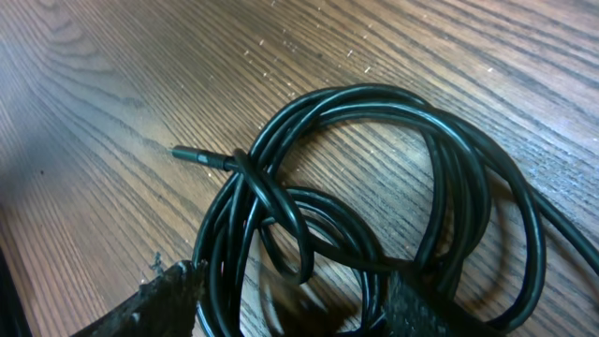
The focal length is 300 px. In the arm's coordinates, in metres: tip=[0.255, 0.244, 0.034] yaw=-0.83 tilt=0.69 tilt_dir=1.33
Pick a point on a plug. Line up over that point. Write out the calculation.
Plug: pixel (192, 156)
Going straight down, the gripper lands at: (319, 267)
Error right in the picture: about -0.092 m
Error up in the picture: about 0.052 m
Picture right, in the arm's axes = (cos(yaw), sin(yaw)) = (cos(-0.83), sin(-0.83)) = (0.675, -0.738)
Picture up, in the arm's axes = (-sin(yaw), cos(yaw)) = (0.738, 0.675)
Move = error right * picture right + error up * picture up = -0.092 * (0.675, -0.738) + 0.052 * (0.738, 0.675) = (-0.024, 0.103) m
New position = tip + move = (0.255, 0.244) + (-0.024, 0.103) = (0.231, 0.347) m
Length of the move = sqrt((-0.024)^2 + 0.103^2) = 0.106 m
Already lined up (within 0.02 m)? 0.106 >= 0.02, so no
